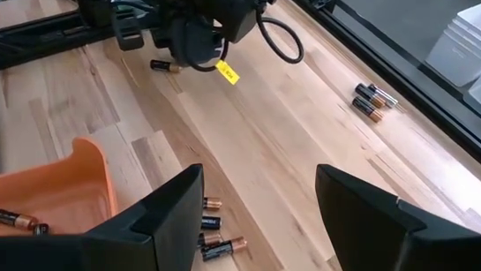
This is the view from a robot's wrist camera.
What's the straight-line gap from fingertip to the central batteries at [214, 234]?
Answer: 24.1 centimeters
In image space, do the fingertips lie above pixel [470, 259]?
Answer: yes
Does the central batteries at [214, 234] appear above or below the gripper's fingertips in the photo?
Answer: below
